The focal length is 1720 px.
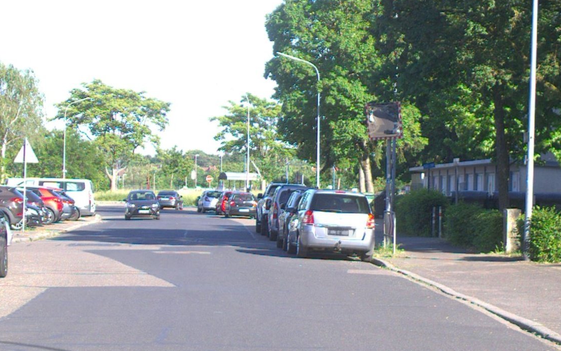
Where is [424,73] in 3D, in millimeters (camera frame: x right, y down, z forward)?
(3925, -2749, 47125)

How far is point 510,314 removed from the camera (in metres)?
23.0

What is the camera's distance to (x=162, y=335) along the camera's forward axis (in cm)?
1793

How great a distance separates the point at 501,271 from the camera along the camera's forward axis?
33.8 meters

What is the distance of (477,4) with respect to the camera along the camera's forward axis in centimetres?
3799

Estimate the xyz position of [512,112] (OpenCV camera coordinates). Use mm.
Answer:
(6313, -1697, 47052)

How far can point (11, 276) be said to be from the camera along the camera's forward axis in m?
28.2

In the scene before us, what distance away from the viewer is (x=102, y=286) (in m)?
26.1

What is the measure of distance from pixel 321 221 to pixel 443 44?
4857mm

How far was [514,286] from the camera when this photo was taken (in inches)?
1142

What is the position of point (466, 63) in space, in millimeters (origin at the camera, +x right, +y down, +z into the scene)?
(4977, -2983, 46169)

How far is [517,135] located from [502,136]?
846 cm

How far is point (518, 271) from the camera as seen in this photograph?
33590 millimetres

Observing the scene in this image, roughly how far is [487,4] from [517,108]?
1098cm

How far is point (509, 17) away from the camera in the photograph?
40.1 metres

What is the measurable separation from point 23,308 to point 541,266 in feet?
51.9
